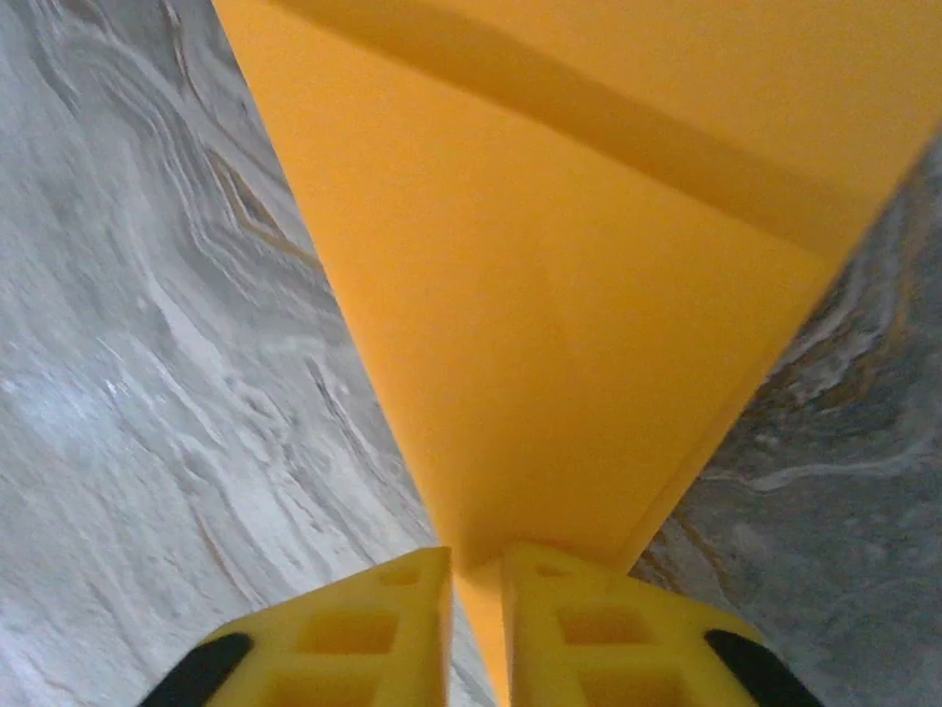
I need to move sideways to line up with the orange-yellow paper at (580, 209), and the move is 13 mm to the right.
